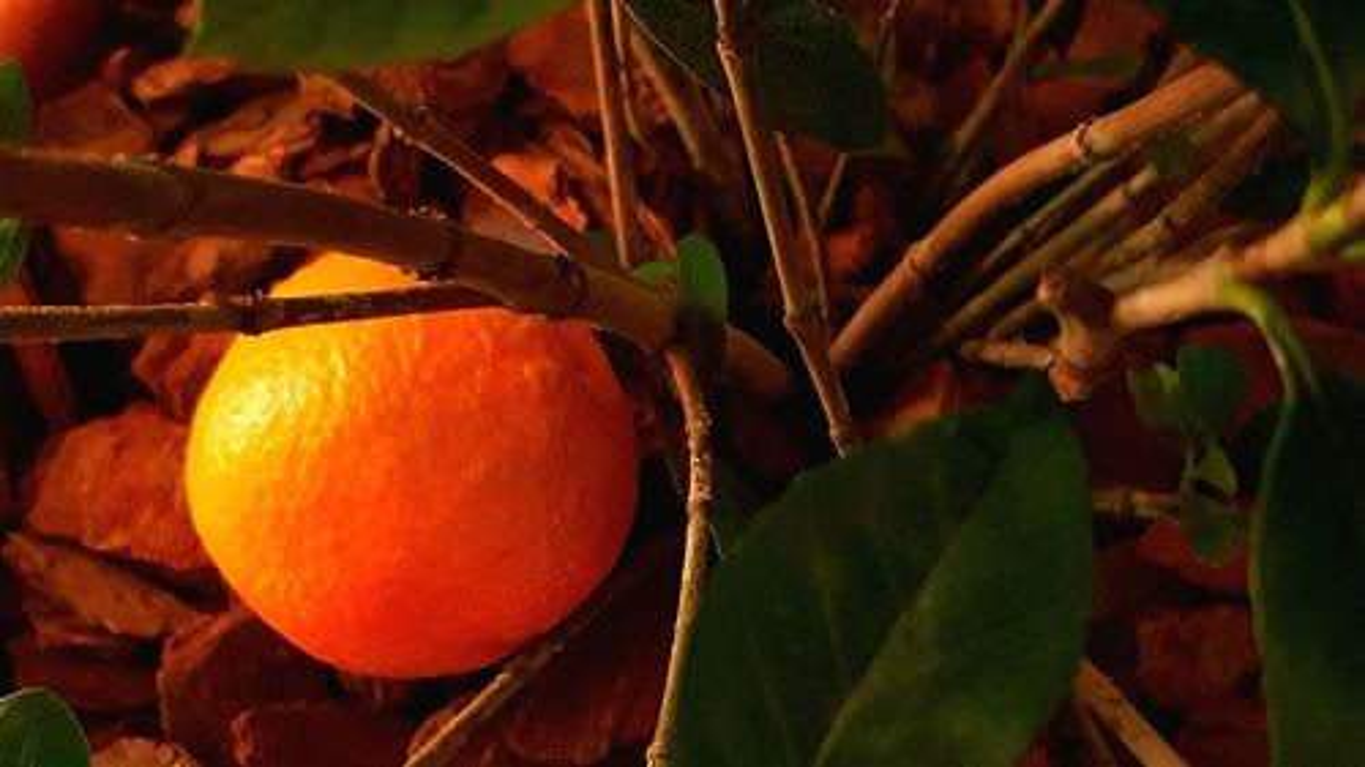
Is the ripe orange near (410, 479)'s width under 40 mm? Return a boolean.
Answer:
false
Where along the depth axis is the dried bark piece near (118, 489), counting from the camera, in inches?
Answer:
Close to 17.5 in.
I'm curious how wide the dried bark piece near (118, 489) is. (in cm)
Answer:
It's about 2.8 cm across.
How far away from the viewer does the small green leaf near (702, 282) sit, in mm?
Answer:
Depth: 366 mm.
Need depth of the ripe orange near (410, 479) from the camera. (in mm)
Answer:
Estimated at 358 mm.
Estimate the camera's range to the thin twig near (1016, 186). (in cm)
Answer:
Its depth is about 36.6 cm.
